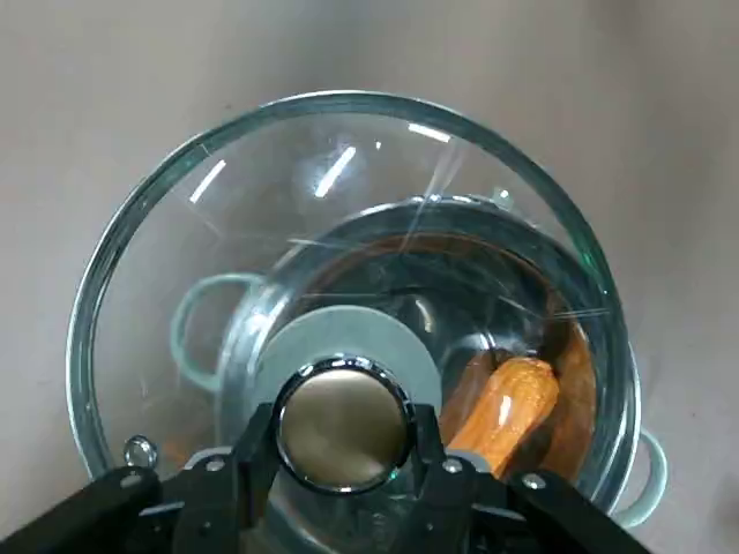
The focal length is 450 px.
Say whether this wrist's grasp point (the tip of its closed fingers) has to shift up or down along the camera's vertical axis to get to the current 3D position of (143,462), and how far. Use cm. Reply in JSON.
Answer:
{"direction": "down", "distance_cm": 2.2}

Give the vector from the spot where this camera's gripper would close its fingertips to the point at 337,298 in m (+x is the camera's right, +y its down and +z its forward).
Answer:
(-0.006, -0.044, 0.040)

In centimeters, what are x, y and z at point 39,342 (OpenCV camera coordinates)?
(-26.9, 4.8, 36.0)

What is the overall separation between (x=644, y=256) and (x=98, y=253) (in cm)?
40.7

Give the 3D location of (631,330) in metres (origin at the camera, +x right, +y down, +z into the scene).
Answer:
(0.227, 0.041, 0.390)

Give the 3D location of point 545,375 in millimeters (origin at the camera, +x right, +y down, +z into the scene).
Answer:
(84, 45, 216)

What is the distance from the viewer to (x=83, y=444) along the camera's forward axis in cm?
17.3

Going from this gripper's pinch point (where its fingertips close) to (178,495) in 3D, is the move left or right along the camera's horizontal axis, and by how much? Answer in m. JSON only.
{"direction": "left", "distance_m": 0.035}

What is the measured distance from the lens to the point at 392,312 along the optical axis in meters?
0.212

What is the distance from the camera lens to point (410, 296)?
0.689 ft

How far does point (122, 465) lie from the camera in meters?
0.183

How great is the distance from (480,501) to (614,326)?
0.111 meters

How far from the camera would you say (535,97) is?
37.8 cm

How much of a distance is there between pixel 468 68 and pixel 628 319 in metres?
0.257

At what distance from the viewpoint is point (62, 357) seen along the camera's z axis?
0.362 meters

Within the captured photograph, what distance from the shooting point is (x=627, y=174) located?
0.385m

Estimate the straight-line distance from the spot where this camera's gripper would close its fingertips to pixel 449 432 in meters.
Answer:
0.095

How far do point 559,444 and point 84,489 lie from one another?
0.605 feet

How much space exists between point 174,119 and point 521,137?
28.8 centimetres

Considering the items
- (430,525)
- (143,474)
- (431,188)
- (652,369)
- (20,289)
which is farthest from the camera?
(652,369)

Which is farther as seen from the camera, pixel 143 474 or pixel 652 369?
pixel 652 369

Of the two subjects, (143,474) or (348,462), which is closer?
(143,474)

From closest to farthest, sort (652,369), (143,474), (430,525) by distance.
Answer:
1. (430,525)
2. (143,474)
3. (652,369)

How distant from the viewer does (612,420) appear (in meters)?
0.178

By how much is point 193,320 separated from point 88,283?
0.071m

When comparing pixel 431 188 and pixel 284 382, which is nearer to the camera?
pixel 284 382

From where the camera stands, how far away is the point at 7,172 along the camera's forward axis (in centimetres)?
35.6
